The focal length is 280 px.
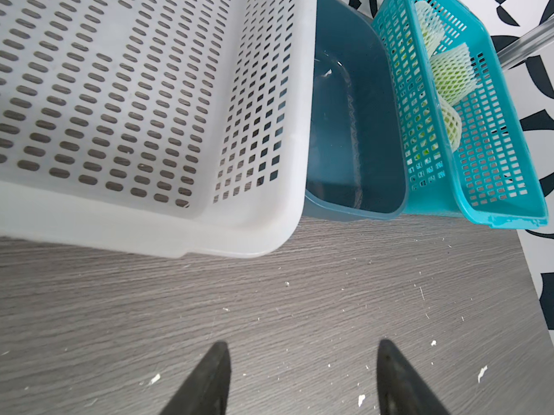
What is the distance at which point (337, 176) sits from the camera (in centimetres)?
32.9

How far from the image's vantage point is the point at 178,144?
0.816ft

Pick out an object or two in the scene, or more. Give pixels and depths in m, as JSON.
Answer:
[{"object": "teal basket", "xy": [498, 200], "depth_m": 0.432}, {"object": "white basket", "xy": [106, 217], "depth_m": 0.119}]

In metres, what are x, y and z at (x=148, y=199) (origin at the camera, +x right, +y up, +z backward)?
(-0.096, 0.006, -0.222)

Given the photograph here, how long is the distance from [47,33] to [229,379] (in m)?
0.260

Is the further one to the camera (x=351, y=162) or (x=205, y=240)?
(x=351, y=162)

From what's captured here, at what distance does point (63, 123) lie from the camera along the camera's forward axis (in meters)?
0.208

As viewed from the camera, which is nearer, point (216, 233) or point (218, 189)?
point (216, 233)

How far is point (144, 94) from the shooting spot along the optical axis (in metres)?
0.241

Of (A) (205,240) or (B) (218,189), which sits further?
(B) (218,189)

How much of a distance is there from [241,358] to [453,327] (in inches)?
12.28

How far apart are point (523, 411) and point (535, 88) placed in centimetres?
61.3

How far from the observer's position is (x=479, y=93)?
0.467 meters

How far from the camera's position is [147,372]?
199 mm

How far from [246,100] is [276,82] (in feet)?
0.124

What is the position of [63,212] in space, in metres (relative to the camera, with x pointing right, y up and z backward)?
(-0.080, -0.002, -0.113)

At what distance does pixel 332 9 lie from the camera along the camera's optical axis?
322 millimetres

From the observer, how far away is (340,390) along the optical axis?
0.875ft
